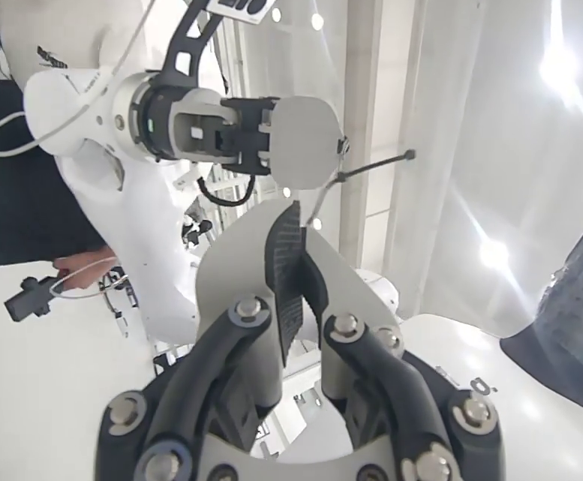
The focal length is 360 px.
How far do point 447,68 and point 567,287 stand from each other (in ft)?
13.135

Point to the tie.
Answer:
(374, 165)

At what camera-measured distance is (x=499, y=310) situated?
3.872m

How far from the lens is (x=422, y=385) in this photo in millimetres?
75

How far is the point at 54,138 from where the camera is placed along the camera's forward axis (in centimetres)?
29.6

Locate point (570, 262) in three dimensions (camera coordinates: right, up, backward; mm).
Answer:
(362, -29, -451)

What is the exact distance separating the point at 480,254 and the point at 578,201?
3.926ft

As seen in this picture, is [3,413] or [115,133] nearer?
[115,133]

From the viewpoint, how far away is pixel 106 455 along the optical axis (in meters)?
0.065

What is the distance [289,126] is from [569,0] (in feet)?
12.235

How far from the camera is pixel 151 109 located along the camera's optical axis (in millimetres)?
260

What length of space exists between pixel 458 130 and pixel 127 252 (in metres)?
4.112

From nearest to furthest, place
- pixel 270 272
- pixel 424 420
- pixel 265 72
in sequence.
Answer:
pixel 424 420, pixel 270 272, pixel 265 72

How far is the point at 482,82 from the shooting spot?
3.477 meters

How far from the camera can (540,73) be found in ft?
9.741

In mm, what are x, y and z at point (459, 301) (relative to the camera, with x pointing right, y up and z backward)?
(2058, -749, -4369)

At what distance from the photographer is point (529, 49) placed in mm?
2991

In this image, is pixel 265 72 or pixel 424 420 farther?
pixel 265 72
